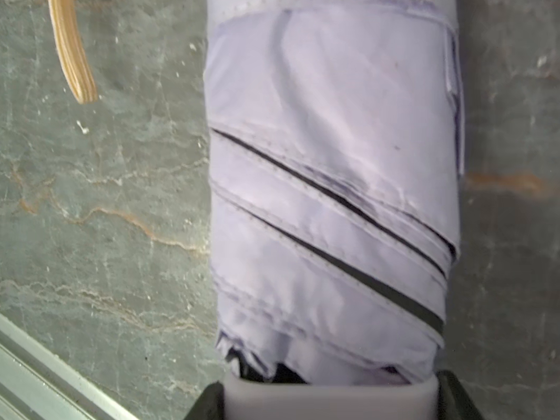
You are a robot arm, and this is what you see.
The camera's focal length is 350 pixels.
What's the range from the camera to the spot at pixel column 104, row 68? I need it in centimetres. 17.8 cm
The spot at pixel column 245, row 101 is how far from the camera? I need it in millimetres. 86 mm
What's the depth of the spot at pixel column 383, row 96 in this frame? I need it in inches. 3.2 in
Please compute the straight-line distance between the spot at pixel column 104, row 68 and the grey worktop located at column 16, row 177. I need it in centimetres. 8.2 cm
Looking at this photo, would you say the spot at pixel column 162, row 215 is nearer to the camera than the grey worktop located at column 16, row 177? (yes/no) Yes
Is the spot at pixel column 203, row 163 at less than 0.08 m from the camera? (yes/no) No
